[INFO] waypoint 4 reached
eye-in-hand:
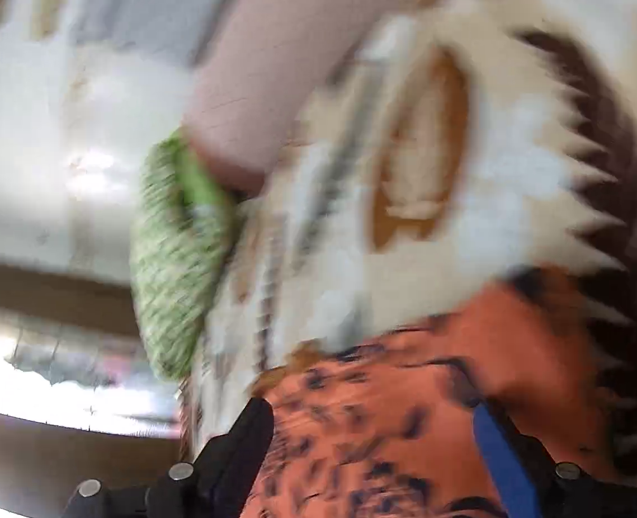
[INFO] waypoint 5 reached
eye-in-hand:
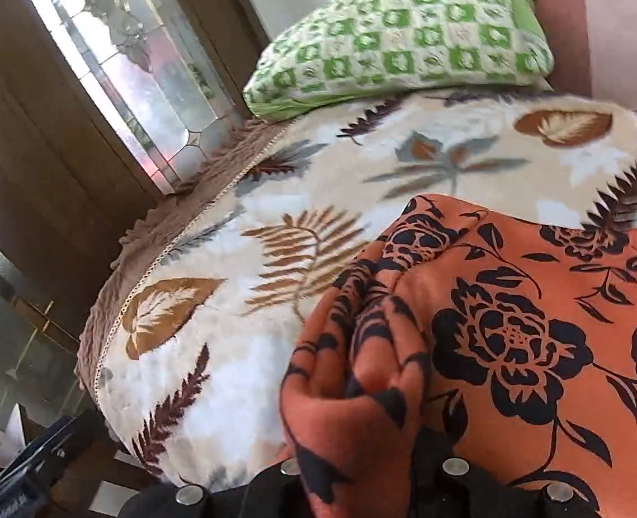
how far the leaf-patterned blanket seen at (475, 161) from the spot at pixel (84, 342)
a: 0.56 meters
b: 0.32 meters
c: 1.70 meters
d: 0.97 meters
a
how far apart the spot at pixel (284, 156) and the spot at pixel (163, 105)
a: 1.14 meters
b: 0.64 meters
b
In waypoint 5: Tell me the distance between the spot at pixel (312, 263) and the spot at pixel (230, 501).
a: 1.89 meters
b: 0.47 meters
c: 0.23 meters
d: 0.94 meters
c
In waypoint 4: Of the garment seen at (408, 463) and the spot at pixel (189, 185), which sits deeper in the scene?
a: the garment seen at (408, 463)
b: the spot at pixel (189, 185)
b
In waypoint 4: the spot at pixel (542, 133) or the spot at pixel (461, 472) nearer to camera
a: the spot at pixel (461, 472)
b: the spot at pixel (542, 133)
a
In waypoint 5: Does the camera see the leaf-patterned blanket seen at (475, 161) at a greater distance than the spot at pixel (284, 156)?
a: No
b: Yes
a
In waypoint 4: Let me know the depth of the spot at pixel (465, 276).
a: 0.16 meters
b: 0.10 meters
a
